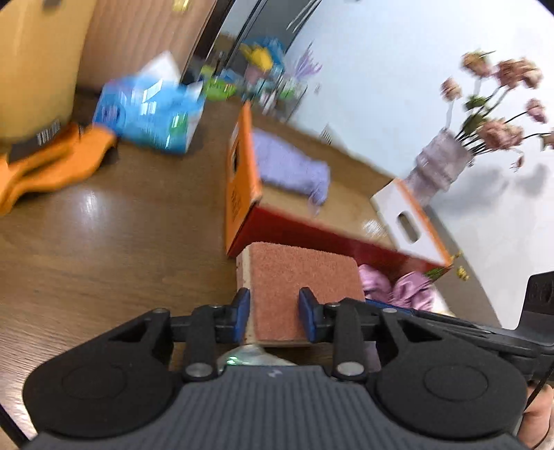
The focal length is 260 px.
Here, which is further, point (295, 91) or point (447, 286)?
point (295, 91)

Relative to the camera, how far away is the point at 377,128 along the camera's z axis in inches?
44.36

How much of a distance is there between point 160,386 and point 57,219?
196 millimetres

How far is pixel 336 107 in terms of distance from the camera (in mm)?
1456

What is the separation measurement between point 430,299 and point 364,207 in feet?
0.771

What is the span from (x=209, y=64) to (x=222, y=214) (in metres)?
3.998

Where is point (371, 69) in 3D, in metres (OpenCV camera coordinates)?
(0.551, -0.935, 1.207)

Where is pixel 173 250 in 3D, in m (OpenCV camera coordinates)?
(-0.086, 0.016, 0.205)

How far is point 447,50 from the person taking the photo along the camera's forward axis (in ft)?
2.453

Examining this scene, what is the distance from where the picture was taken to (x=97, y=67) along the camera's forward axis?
0.262m

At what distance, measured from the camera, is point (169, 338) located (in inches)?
3.40

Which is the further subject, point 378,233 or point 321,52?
point 321,52

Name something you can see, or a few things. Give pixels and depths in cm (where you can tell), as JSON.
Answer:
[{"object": "orange cloth", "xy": [52, 162]}, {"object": "sponge", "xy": [293, 294]}, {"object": "wooden table", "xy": [104, 249], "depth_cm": 17.1}, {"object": "cardboard box", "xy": [321, 235], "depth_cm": 22.0}, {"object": "blue tissue pack", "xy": [152, 110], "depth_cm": 25.0}]

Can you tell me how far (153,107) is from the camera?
25.0 centimetres

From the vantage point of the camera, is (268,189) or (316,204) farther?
(316,204)

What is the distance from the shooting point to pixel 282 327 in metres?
0.147

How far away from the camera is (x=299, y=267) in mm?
178

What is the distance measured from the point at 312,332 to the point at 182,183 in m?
0.220
